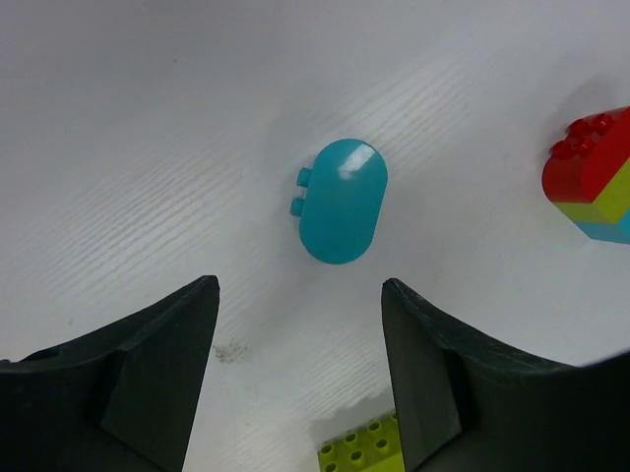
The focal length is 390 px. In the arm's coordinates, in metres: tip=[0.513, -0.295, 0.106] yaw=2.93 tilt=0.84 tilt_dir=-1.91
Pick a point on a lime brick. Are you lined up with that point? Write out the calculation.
Lime brick: pixel (370, 447)
Spot straight below the gripper: (284, 264)
Offset right in the image ≈ 0.048 m
Offset up in the image ≈ -0.105 m
Image right, in the arm's axes = (cos(yaw), sin(yaw)) = (cos(2.93), sin(2.93)) = (-0.978, 0.210)
Image up, in the arm's axes = (-sin(yaw), cos(yaw)) = (-0.210, -0.978)
Move = offset right * image right + offset up * image up = 0.048 * (-0.978, 0.210) + (-0.105) * (-0.210, -0.978) = (-0.025, 0.113) m
Goal = tip + move = (0.513, -0.295) + (-0.025, 0.113) = (0.488, -0.182) m
Distance to move = sqrt((-0.025)^2 + 0.113^2) = 0.116 m
Lined up (within 0.02 m)? 0.116 >= 0.02, so no
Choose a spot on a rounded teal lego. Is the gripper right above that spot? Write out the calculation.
Rounded teal lego: pixel (338, 211)
Spot straight below the gripper: (284, 264)
Offset right in the image ≈ 0.025 m
Offset up in the image ≈ 0.030 m
Image right, in the arm's axes = (cos(yaw), sin(yaw)) = (cos(2.93), sin(2.93)) = (-0.978, 0.210)
Image up, in the arm's axes = (-sin(yaw), cos(yaw)) = (-0.210, -0.978)
Move = offset right * image right + offset up * image up = 0.025 * (-0.978, 0.210) + 0.030 * (-0.210, -0.978) = (-0.031, -0.024) m
Goal = tip + move = (0.513, -0.295) + (-0.031, -0.024) = (0.482, -0.319) m
Distance to move = sqrt((-0.031)^2 + (-0.024)^2) = 0.039 m
Lined up (within 0.02 m)? 0.039 >= 0.02, so no
